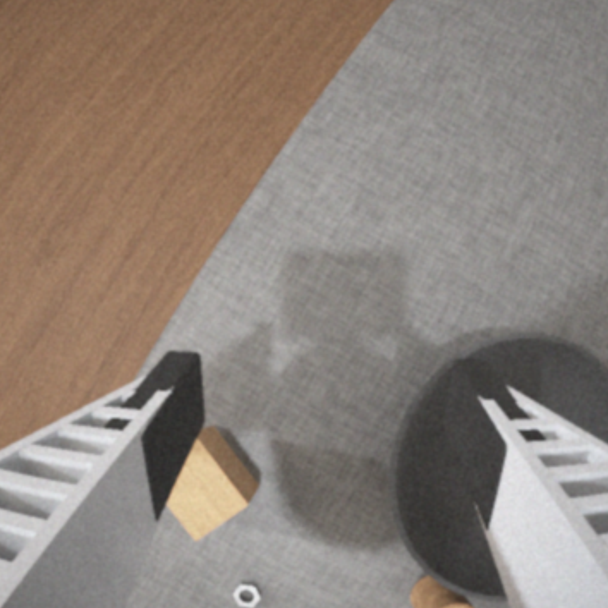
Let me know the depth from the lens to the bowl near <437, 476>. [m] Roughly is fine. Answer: 0.25
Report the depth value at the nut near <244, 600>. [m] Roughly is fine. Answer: 0.24
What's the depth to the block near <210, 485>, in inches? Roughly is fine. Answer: 8
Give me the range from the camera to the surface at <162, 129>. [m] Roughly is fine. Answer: 1.28
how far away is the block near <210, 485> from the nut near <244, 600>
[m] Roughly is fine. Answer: 0.09
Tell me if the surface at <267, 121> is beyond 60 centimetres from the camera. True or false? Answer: true
